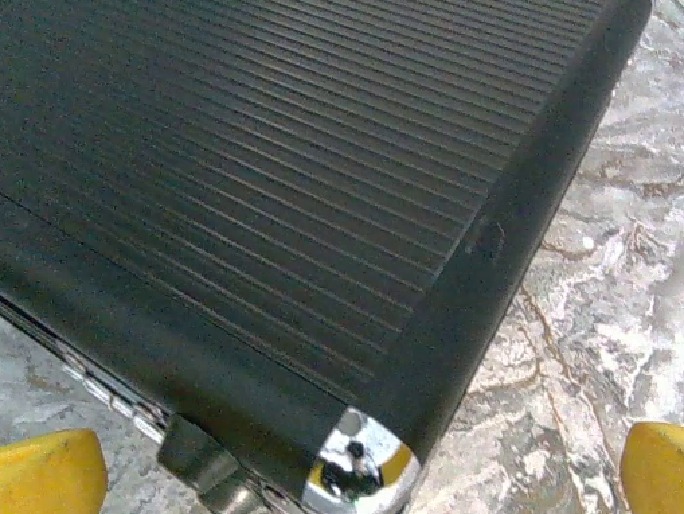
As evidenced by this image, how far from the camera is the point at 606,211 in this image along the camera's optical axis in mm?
201

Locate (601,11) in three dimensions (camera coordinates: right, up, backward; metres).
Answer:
(0.083, 0.079, -0.164)

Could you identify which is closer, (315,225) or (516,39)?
(315,225)

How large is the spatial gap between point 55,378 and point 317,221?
10.5cm

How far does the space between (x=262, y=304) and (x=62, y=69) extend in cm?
9.6

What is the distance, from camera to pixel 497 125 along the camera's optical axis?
5.10 inches

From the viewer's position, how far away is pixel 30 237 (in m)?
0.11

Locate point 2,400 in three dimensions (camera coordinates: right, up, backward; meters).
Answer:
(-0.100, -0.042, -0.157)

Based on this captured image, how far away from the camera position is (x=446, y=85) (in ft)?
0.46

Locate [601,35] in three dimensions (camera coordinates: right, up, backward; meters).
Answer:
(0.079, 0.068, -0.157)

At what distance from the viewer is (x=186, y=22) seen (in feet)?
0.52

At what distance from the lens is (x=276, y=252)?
0.11m

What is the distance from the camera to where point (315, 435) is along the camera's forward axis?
3.40 inches

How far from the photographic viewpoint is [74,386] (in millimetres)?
159

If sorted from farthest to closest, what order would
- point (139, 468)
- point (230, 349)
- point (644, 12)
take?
point (644, 12)
point (139, 468)
point (230, 349)

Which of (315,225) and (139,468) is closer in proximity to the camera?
(315,225)

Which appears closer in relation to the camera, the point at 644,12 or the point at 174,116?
the point at 174,116

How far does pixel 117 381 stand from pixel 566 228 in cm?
16.2

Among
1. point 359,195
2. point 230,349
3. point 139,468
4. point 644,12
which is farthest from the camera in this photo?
point 644,12

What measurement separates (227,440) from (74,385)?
9.1 cm

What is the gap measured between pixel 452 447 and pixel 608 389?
5.3 cm

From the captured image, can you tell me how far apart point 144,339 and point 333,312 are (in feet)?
0.12

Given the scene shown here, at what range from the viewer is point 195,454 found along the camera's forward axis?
9.4 centimetres
